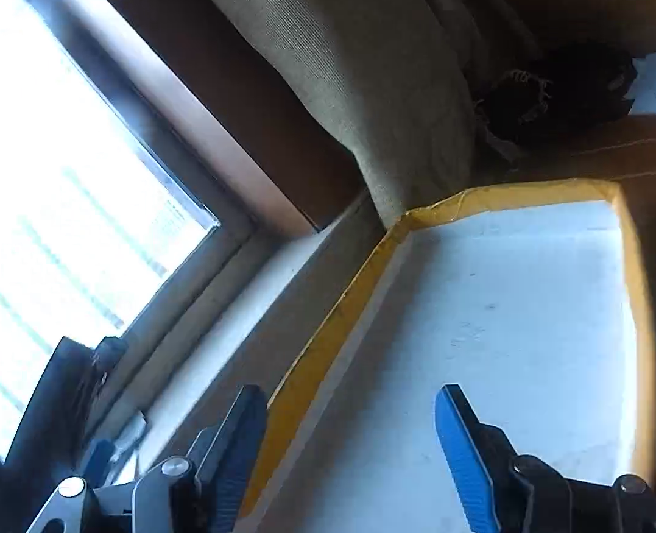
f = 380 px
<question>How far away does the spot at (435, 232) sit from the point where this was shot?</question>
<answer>31.9 cm.</answer>
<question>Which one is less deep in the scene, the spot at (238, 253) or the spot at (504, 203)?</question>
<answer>The spot at (504, 203).</answer>
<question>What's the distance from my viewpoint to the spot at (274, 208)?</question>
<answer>36.6 cm.</answer>
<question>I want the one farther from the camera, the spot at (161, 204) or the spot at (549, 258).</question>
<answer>The spot at (161, 204).</answer>
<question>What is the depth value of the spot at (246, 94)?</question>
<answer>31.3 cm.</answer>
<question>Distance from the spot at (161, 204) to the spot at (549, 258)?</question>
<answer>38.6 cm.</answer>
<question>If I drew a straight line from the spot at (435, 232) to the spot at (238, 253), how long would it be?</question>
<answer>21.3 cm.</answer>
